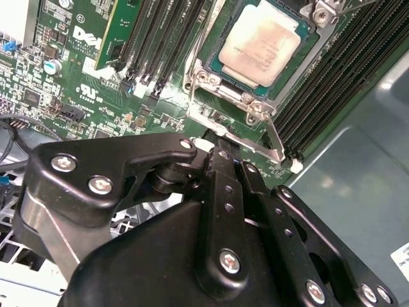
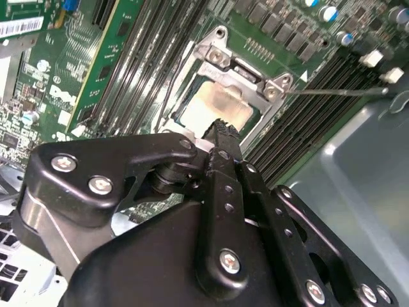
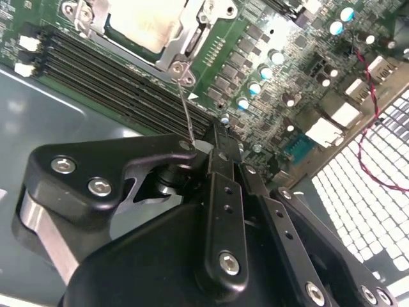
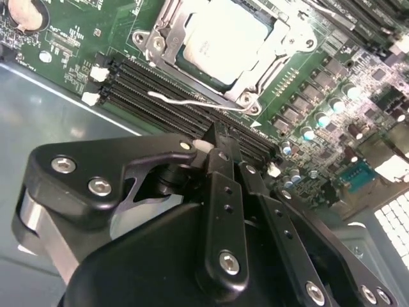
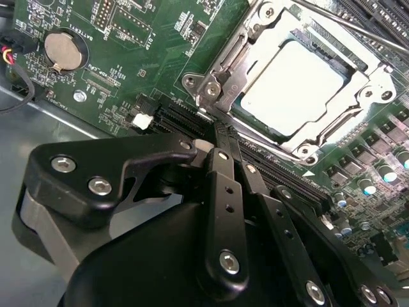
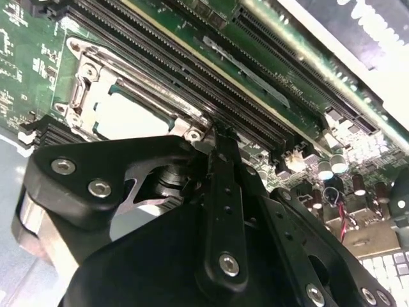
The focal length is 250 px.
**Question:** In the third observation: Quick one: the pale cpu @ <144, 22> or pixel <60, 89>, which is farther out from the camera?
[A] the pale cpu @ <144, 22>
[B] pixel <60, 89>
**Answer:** [B]

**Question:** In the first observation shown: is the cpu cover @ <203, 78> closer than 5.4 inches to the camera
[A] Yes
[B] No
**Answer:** [B]

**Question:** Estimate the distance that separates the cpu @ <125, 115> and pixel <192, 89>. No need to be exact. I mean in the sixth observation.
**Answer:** 2 inches

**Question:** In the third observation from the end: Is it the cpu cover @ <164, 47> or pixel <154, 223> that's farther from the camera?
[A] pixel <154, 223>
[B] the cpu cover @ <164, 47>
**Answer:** [B]

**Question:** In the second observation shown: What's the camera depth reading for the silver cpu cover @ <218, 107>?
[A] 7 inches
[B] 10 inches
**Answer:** [A]

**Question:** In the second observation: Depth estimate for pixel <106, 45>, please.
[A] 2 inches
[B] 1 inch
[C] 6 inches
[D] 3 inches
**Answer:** [C]

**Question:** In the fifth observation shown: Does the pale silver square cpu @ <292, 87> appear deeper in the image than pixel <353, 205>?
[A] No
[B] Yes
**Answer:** [A]

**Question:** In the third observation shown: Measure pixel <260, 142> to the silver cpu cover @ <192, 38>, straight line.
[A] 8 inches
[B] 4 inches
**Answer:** [B]

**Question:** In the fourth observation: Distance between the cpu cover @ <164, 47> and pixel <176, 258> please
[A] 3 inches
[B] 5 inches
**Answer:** [B]

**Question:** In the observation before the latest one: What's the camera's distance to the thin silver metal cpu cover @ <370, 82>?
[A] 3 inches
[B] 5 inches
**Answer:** [B]

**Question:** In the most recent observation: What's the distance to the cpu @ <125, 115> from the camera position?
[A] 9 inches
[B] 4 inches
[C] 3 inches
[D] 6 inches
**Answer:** [D]

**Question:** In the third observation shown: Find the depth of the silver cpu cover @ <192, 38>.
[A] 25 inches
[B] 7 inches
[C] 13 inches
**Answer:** [B]

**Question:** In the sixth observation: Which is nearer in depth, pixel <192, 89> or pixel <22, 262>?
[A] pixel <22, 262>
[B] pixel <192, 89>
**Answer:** [B]

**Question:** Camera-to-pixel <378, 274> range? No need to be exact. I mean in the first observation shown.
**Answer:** 5 inches

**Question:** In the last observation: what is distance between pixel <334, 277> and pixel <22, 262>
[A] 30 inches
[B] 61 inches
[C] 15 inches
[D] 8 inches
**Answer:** [D]

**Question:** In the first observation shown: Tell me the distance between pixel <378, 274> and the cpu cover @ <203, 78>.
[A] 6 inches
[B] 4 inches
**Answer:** [A]

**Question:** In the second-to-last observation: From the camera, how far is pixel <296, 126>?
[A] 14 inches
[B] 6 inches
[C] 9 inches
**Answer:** [B]

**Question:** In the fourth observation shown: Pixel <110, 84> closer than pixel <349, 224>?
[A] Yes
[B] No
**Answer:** [A]

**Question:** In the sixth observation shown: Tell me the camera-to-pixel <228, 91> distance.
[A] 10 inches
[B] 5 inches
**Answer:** [B]

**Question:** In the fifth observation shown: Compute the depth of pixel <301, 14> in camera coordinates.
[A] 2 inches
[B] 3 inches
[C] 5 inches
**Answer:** [C]

